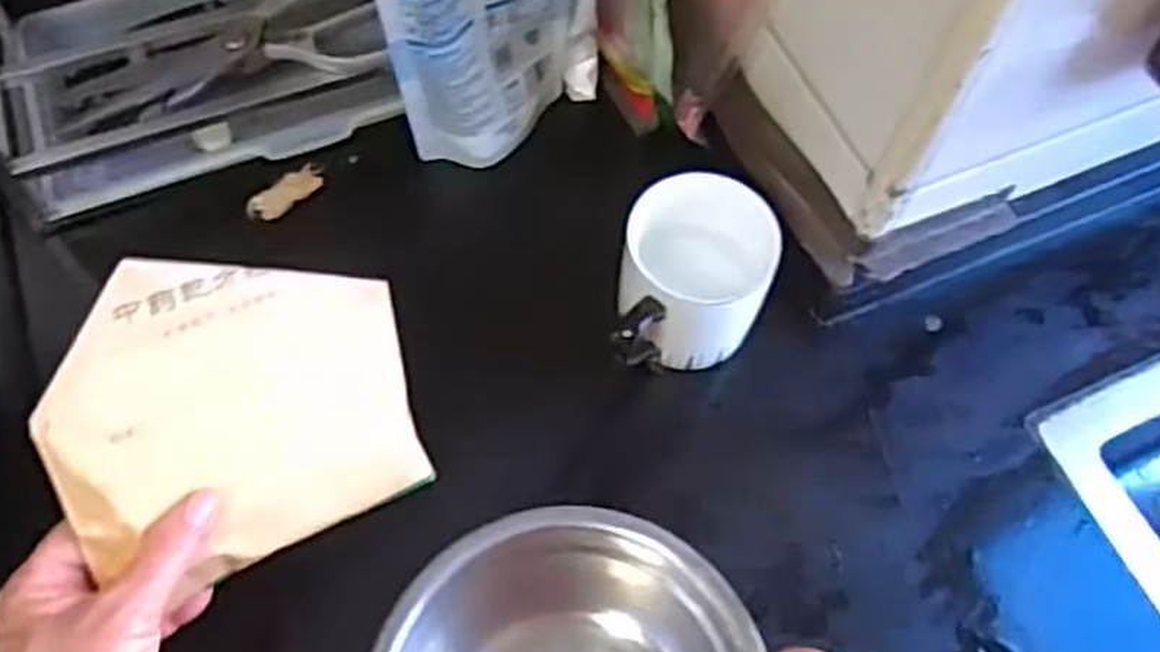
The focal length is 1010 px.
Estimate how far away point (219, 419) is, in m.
0.444
